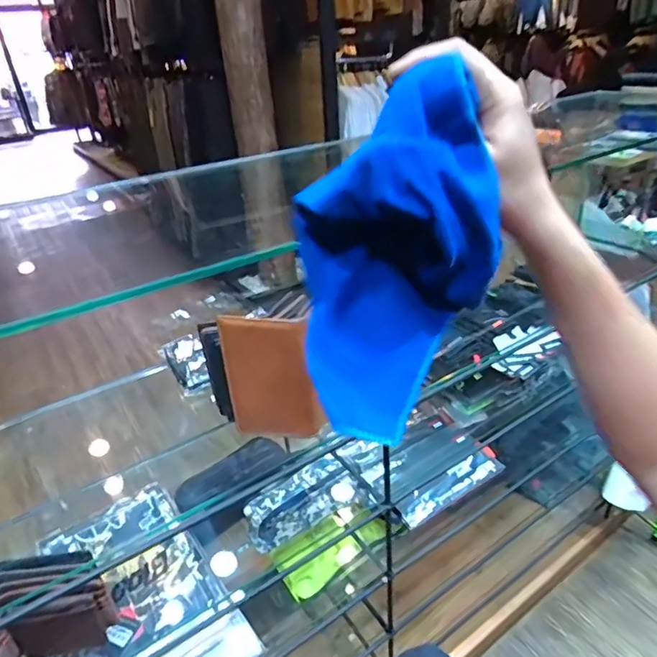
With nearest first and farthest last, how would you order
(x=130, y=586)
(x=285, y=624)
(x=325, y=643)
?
(x=130, y=586)
(x=325, y=643)
(x=285, y=624)

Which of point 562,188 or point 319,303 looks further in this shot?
point 562,188

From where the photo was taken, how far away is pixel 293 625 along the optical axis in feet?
4.106

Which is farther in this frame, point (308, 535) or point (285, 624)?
point (285, 624)

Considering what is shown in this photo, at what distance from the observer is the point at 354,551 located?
3.322ft

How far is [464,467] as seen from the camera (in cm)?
102.4

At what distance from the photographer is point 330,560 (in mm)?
1014

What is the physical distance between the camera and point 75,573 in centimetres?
62.5

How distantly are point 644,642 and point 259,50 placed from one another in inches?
100.75

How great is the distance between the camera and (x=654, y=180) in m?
1.596

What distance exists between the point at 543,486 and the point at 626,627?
1.276 feet

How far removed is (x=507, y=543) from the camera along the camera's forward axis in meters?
1.377

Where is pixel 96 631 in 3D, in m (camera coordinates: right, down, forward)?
(-0.275, 0.360, 0.600)

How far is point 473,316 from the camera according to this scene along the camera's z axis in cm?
109.5

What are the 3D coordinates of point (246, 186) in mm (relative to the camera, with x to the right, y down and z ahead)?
(-426, -740, 2639)

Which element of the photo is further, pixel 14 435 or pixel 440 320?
pixel 14 435

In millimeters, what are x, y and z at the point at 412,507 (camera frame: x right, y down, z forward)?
(163, 349, 984)

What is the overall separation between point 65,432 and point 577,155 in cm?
212.3

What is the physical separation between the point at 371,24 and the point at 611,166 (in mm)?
1608

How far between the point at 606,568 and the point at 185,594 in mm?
1209

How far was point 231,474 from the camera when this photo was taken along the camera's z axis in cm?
95.4

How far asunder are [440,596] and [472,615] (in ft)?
0.294

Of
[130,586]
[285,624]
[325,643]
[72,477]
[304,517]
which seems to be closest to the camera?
[130,586]
